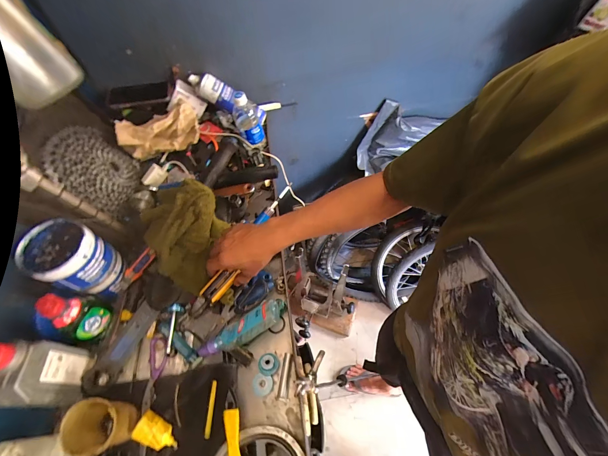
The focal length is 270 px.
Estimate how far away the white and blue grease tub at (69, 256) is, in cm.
49.7
